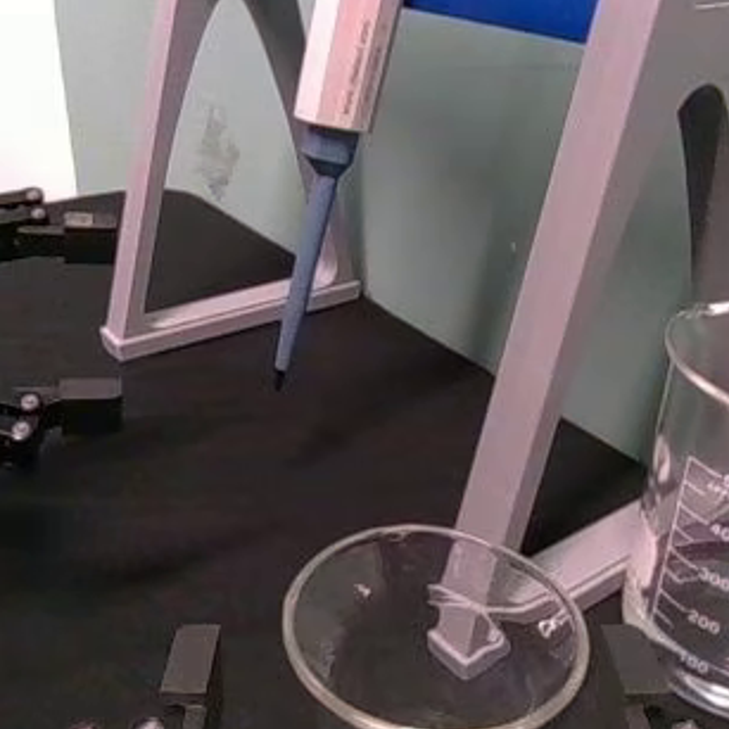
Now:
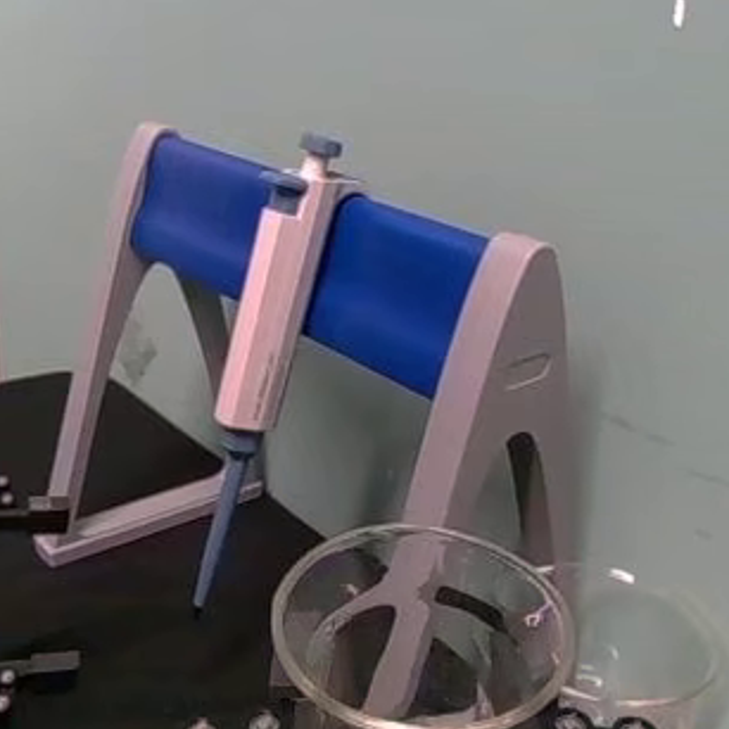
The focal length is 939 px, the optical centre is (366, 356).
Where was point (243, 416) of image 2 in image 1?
[329, 112]
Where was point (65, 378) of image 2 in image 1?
hidden
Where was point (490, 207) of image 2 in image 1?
out of view
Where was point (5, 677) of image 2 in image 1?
[27, 403]
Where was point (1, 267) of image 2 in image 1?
[77, 94]
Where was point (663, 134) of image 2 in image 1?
out of view
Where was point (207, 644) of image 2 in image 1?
[294, 438]
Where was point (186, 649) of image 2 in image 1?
[269, 442]
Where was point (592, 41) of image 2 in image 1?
out of view
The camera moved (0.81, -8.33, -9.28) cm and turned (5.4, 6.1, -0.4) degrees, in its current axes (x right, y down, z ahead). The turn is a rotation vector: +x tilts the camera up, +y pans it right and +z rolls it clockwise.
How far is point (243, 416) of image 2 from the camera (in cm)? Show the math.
Same point in image 1: (329, 112)
Lens distortion: small
Without the rotation = (329, 112) rotated by (-5.4, -6.1, 0.4) degrees = (231, 202)
Disparity in y = 202 - 416 = -214 px
Pixels from centre = 202 - 356 = -154 px
Depth = (focal length · move down - pixels from centre · move ahead) / disparity = (939 · (-8.33) - (-154) · (-9.28)) / (-214) = (-7821.87 - 1429.12) / (-214) = -9250.99 / (-214) = 43.2 cm
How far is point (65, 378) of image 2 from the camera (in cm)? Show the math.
Same point in image 1: hidden, so can't triangulate
Depth by eye ≈ 84.6 cm
